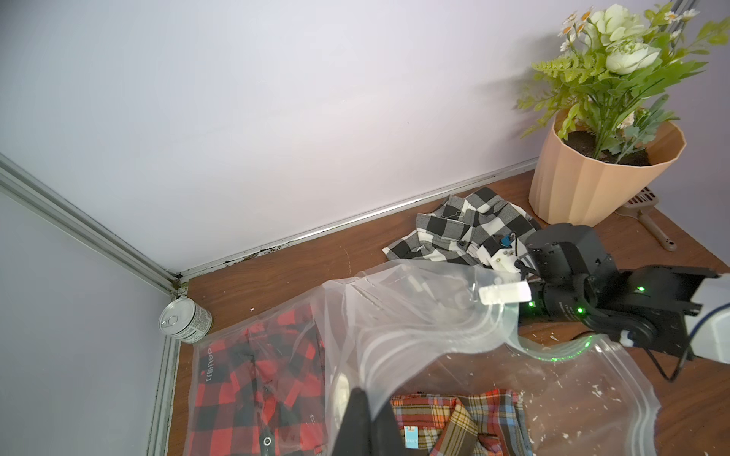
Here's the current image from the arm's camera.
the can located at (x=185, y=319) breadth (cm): 10
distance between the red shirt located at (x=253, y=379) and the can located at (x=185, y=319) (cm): 18
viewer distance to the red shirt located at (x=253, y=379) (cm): 48
